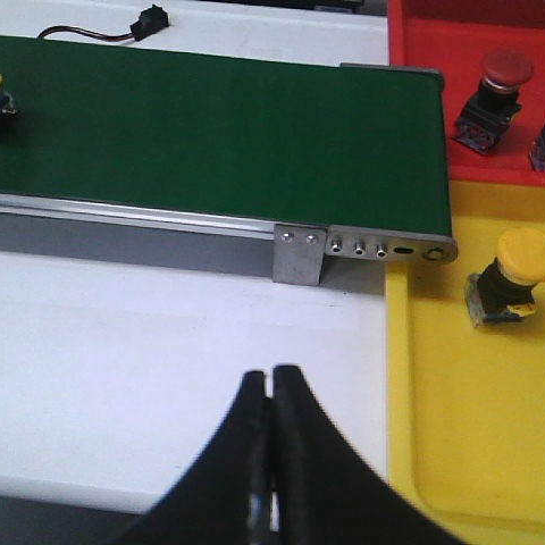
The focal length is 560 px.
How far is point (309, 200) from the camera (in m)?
0.36
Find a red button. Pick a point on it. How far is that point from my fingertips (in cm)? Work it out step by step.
Where the fingertips would meet: pixel (281, 412), depth ~ 11.7 cm
Red button: pixel (505, 67), depth ~ 41.3 cm
Ahead = object depth - fingertip depth = 41.3 - 11.7 = 29.6 cm
Right of the fingertips ~ 17.2 cm
Down from the fingertips ~ -17.2 cm
Distance = sqrt(ahead**2 + right**2 + down**2) = sqrt(29.6**2 + 17.2**2 + (-17.2)**2) = 38.3 cm
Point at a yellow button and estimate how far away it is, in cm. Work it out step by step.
Position in the image: (528, 254)
Opposite edges: (529, 227), (529, 284)
Size in pixels = 284 - 227 = 57 px
True size ~ 3.5 cm
Distance = focal length * true size / size in pixels = 560 * 3.5 / 57 = 34.4 cm
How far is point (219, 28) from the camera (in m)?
0.56
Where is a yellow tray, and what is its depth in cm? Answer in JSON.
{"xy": [511, 414], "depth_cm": 35.2}
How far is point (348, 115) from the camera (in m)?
0.40
